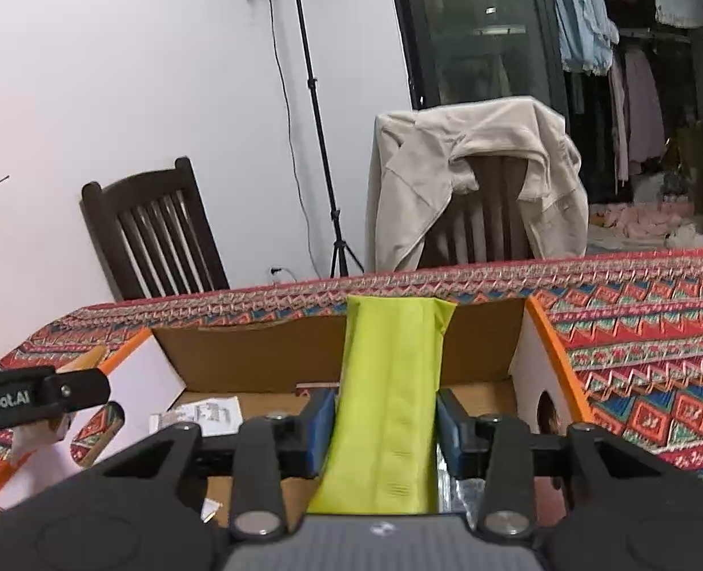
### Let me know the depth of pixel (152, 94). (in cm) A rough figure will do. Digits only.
98

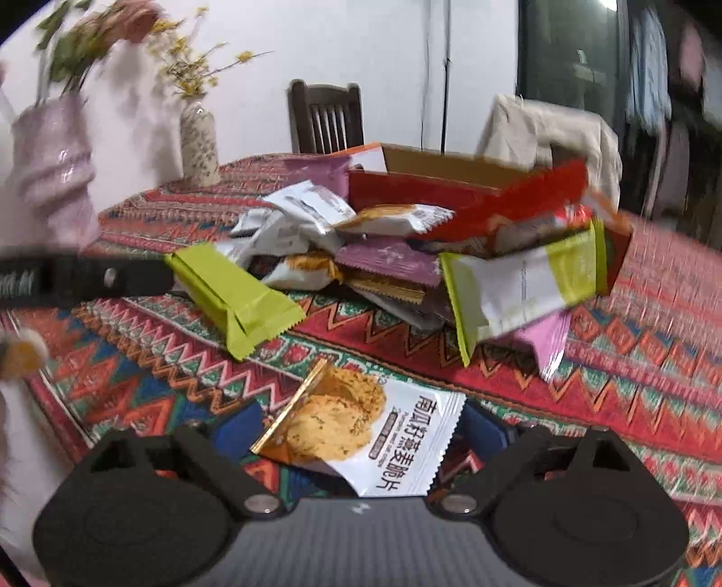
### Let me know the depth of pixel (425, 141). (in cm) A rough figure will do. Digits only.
168

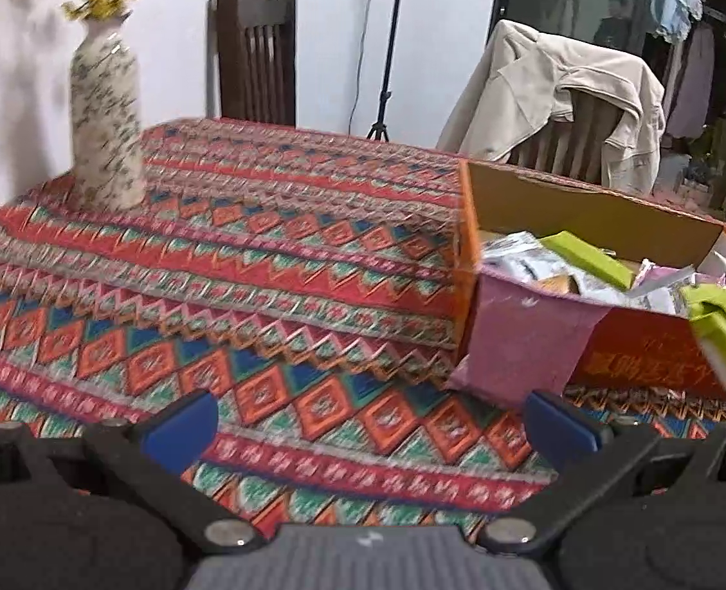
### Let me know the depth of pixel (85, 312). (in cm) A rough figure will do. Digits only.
30

